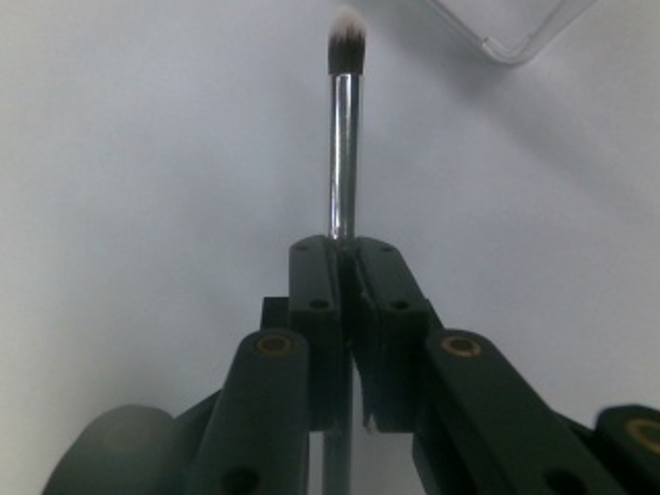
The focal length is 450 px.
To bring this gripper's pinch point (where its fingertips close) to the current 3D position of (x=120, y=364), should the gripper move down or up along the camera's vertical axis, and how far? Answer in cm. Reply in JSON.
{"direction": "down", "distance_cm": 3.1}

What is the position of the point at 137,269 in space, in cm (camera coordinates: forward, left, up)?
(13.8, 6.1, -0.7)

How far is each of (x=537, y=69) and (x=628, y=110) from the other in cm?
2.8

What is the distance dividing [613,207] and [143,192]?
0.140m

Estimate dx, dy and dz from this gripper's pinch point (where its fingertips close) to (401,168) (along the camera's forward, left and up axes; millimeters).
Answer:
(22, -20, 30)

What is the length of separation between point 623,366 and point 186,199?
14.0 cm

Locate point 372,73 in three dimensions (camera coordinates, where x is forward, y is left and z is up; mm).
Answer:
(134, -12, 52)

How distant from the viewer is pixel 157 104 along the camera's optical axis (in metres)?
0.135

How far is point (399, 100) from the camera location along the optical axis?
134 mm

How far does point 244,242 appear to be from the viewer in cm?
13.7

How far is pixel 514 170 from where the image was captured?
0.134 meters

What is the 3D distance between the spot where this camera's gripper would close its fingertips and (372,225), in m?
0.029

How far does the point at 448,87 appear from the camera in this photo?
13.3 cm

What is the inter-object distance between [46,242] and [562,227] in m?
0.159

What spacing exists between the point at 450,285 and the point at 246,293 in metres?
0.062

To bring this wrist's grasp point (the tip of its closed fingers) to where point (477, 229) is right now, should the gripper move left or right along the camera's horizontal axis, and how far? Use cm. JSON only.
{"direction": "right", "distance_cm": 4.2}

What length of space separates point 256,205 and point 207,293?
0.032 metres

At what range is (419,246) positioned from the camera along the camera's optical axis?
13.6cm

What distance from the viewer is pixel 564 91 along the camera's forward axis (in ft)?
0.436

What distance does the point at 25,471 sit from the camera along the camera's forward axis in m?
0.143

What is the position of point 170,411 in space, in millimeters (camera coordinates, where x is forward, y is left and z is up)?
(140, 51, -53)

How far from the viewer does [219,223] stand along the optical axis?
0.449ft
